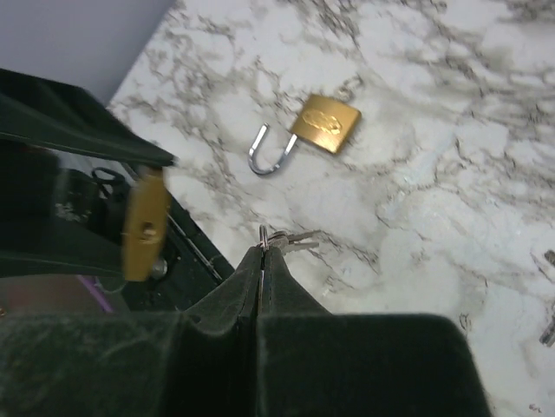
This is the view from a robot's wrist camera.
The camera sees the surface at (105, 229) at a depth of 42.9 cm.
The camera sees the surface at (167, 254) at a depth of 45.3 cm.
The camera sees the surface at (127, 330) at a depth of 3.3 cm.
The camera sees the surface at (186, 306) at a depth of 41.9 cm.
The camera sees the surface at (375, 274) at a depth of 31.7 cm.
